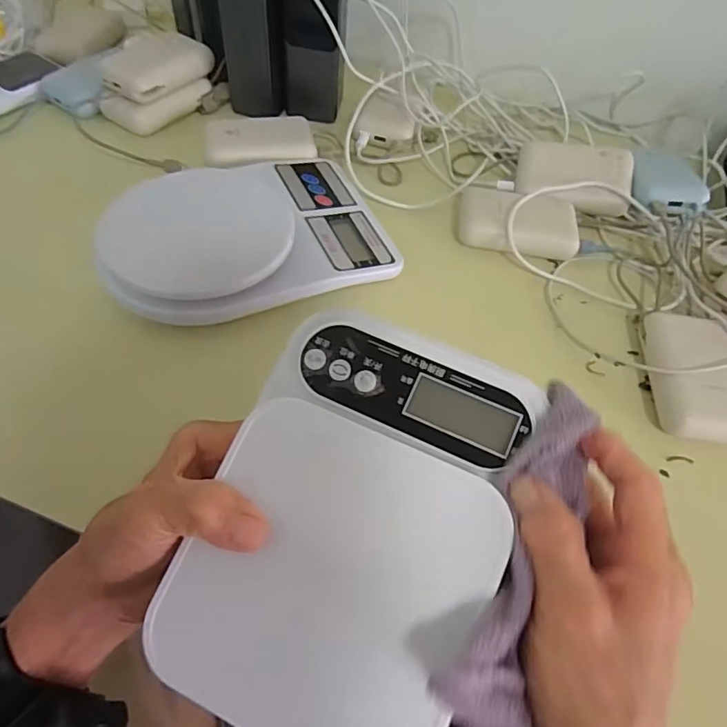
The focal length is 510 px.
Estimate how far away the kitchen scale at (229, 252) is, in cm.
41.2
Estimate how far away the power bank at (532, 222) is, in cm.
45.6
